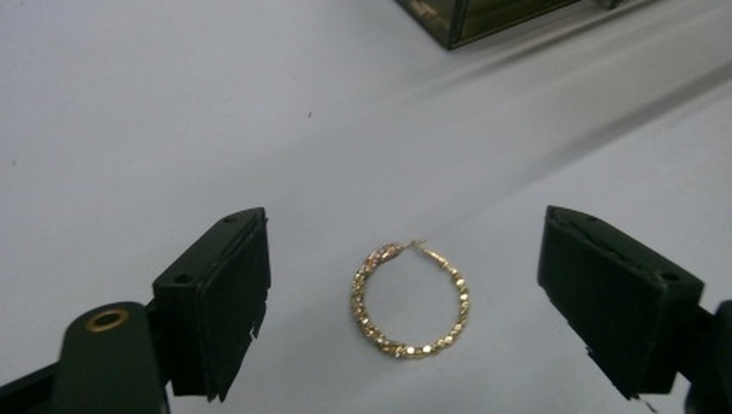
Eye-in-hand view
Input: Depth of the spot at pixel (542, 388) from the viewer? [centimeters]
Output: 13.0
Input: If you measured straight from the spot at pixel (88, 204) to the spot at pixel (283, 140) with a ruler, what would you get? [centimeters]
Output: 9.2
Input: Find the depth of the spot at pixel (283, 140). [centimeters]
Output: 18.5
